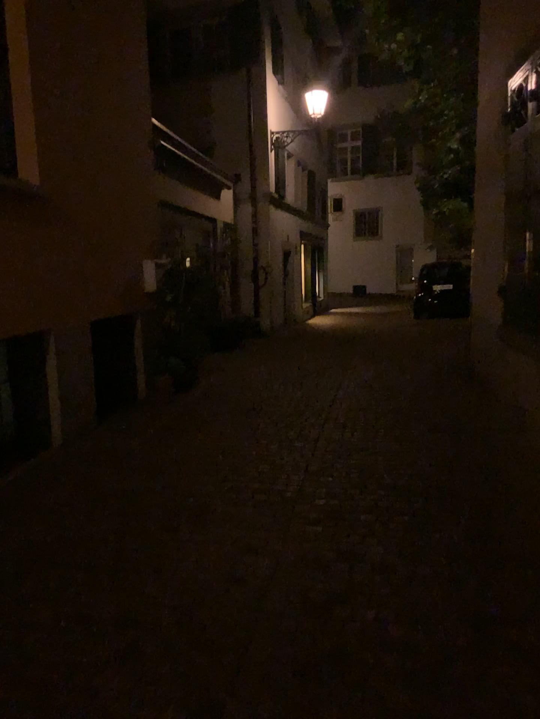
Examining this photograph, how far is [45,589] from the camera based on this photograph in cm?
276

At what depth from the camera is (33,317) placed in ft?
14.8

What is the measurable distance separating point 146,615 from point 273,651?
0.59 meters

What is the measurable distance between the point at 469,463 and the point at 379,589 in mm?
1881

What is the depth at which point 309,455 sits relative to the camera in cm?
468

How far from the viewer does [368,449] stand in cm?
477

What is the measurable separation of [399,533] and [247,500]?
100 cm

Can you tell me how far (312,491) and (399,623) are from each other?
1.48 metres

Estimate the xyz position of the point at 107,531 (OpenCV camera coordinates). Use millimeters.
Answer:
(-907, 1005, 3348)

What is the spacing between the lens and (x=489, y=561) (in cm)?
292

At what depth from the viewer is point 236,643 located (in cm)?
238

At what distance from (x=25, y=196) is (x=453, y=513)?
3.61 metres

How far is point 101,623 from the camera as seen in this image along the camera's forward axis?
2506 mm

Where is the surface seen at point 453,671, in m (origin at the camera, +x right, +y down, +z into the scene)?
(0.67, 1.16, 2.16)

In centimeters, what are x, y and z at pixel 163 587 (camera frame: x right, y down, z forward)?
(-49, 110, 278)

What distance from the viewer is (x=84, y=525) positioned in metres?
3.42

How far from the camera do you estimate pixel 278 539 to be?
325cm
